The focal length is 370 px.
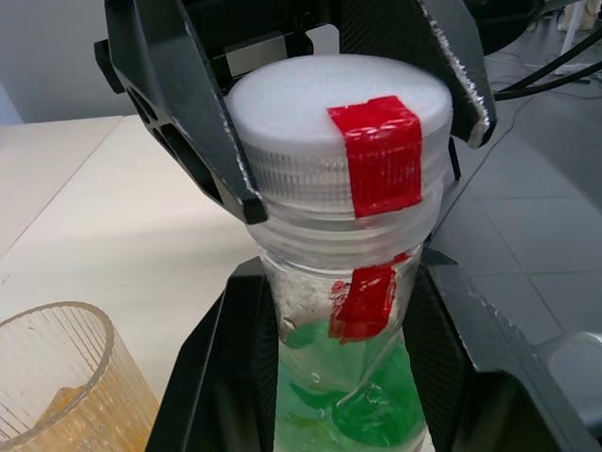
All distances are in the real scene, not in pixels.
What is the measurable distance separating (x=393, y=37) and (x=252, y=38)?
0.051 meters

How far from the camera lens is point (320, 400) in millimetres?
88

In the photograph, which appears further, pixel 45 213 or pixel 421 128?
pixel 45 213

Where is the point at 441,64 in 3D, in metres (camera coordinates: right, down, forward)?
(0.023, -0.027, 0.061)

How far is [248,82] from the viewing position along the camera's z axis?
65 mm

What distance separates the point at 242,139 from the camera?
0.057 meters

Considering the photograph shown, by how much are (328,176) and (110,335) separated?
144 mm

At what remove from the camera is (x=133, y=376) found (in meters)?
0.170

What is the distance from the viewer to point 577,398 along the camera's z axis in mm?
299

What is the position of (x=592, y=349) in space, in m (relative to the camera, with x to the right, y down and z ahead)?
(0.265, 0.113, 0.332)

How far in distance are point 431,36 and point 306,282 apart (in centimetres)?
4.7

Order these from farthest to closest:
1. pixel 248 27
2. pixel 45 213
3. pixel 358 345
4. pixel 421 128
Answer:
1. pixel 45 213
2. pixel 248 27
3. pixel 358 345
4. pixel 421 128

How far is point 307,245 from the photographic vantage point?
0.197 feet

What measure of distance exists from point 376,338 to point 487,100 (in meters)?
0.046

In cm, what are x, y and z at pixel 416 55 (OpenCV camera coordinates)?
(2.1, -3.0, 6.5)

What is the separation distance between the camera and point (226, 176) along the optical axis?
5.4 centimetres

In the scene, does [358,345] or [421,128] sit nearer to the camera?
[421,128]

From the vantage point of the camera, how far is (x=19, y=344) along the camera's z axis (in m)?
0.168

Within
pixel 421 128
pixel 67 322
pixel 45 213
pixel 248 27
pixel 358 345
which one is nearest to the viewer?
pixel 421 128

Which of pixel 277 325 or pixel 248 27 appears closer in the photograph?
pixel 277 325

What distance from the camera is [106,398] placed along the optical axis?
148 millimetres

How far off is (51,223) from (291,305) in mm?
420
